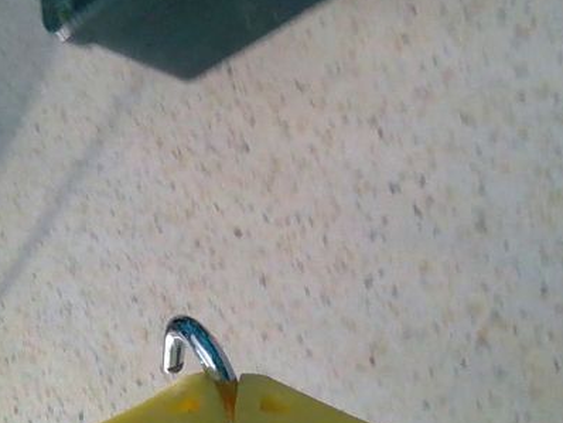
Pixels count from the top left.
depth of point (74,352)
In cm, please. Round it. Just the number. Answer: 29
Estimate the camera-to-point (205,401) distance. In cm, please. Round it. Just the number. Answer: 8
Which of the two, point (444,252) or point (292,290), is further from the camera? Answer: point (292,290)
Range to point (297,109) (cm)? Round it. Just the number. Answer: 23
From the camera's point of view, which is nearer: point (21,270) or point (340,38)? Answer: point (340,38)
